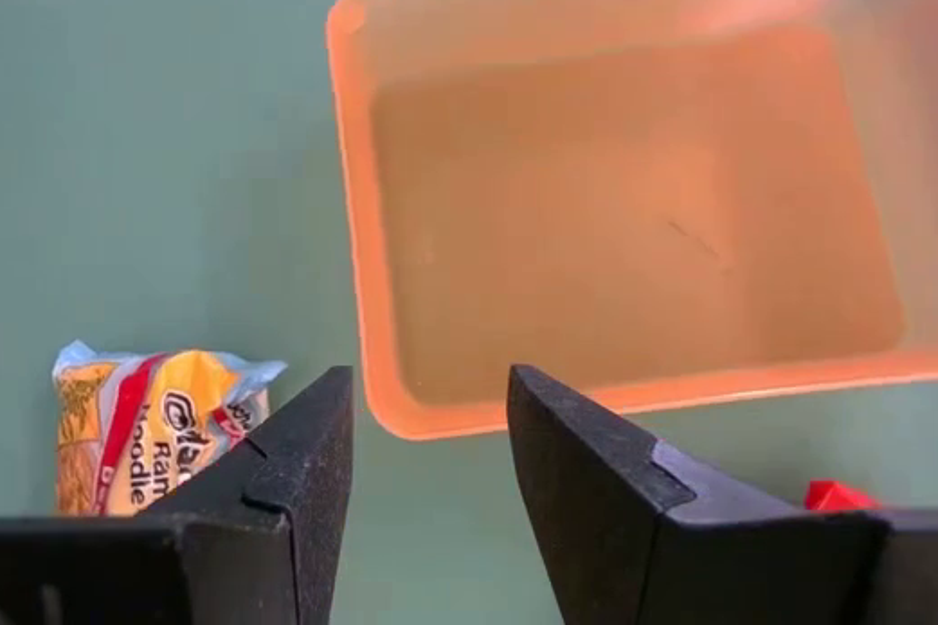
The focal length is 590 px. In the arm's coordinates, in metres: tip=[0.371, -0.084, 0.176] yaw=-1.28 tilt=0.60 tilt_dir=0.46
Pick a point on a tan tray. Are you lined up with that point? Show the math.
Tan tray: at (627, 211)
Where the gripper would land, going straight down: (455, 425)
Gap right in the image ≈ 0.087 m
Gap up in the image ≈ 0.103 m
Image right, in the arm's axes = (cos(yaw), sin(yaw)) = (cos(-1.28), sin(-1.28)) = (0.287, -0.958)
Image up, in the arm's axes = (-sin(yaw), cos(yaw)) = (0.958, 0.287)
Move = gap right · image right + gap up · image up = 0.087 · (0.287, -0.958) + 0.103 · (0.958, 0.287) = (0.124, -0.054) m
Goal = tip + move = (0.371, -0.084) + (0.124, -0.054) = (0.495, -0.138) m
Length of the move = √(0.124² + (-0.054)²) = 0.135 m
Lined up (within 0.02 m)? 0.135 ≥ 0.02, so no
